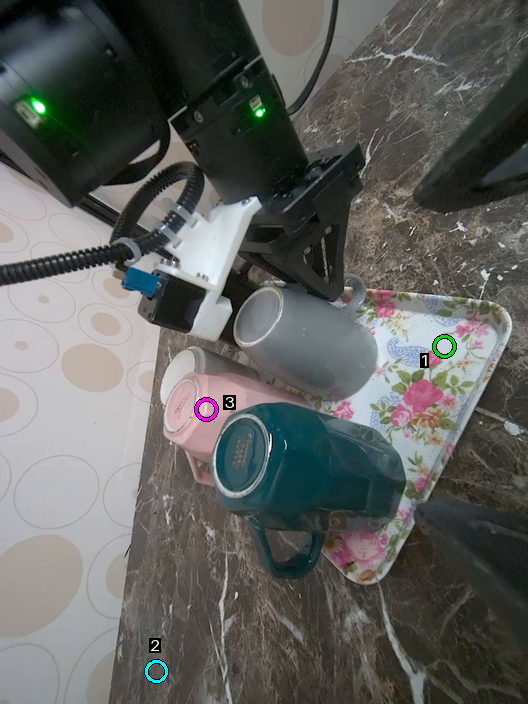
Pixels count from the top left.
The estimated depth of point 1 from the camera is 0.228 metres.
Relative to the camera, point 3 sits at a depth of 0.219 metres.
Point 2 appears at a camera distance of 0.306 metres.
